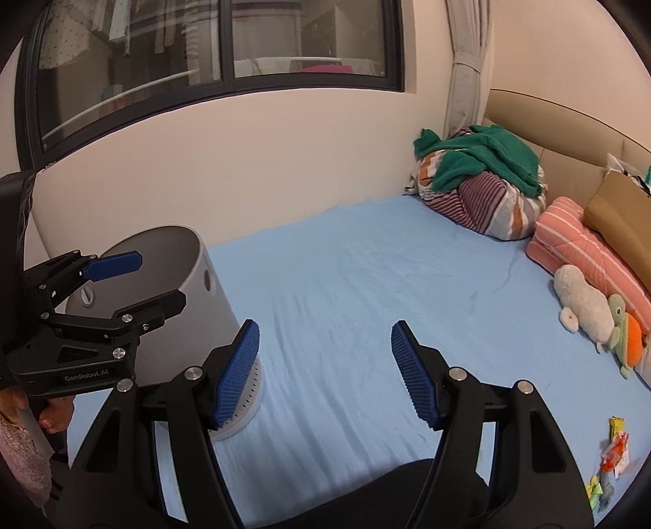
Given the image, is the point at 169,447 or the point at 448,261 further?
the point at 448,261

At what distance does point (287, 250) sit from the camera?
0.771 m

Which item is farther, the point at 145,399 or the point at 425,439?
the point at 425,439

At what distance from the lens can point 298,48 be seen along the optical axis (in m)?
0.771

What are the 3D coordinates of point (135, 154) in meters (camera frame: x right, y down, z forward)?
(-0.593, -0.335, 0.565)

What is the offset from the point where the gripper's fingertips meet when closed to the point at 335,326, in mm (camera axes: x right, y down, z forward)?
(22, 103, 395)

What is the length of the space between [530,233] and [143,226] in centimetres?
143.1

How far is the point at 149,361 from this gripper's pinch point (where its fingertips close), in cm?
20.0

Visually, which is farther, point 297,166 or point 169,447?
point 297,166

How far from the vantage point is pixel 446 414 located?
0.205 ft

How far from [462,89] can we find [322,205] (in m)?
0.911

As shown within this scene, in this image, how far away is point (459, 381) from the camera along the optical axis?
0.235 ft

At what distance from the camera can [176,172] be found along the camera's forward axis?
0.665 meters

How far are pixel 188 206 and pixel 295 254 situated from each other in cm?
40.4

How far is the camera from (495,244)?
75.8 centimetres

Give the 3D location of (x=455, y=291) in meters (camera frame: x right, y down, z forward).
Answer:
(0.340, 0.076, 0.589)

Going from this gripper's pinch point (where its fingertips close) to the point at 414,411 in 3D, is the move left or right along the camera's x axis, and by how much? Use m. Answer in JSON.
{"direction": "right", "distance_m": 0.152}

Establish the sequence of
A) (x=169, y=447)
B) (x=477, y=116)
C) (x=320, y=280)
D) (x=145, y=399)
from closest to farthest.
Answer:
(x=145, y=399) → (x=169, y=447) → (x=320, y=280) → (x=477, y=116)

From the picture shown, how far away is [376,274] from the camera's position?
662 mm

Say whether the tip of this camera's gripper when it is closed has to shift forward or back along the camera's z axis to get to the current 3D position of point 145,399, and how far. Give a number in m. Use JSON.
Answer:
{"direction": "back", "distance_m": 0.067}

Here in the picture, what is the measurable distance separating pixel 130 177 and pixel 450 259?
1042 mm

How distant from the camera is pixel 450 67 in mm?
850

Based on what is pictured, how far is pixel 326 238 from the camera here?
0.817 m

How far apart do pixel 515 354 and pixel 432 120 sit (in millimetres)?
1066

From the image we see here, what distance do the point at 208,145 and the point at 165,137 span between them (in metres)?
0.148

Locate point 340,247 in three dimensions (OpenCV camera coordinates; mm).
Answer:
(48, -45, 772)

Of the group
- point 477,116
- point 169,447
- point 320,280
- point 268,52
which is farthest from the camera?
point 477,116
